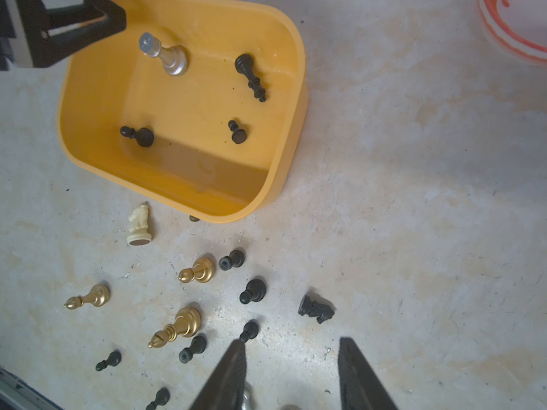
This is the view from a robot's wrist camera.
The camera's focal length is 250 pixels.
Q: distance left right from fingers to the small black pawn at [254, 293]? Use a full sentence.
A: The sideways correction needed to align the end effector with the small black pawn at [254, 293] is 4.0 cm left.
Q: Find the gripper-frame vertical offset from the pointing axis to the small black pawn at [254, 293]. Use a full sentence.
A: The up/down move of the end effector in its own frame that lines it up with the small black pawn at [254, 293] is 9.7 cm down.
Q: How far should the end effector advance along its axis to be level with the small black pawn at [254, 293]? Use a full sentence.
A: Along the gripper's pointing direction, the small black pawn at [254, 293] lies ahead of the fingertips by 11.5 cm.
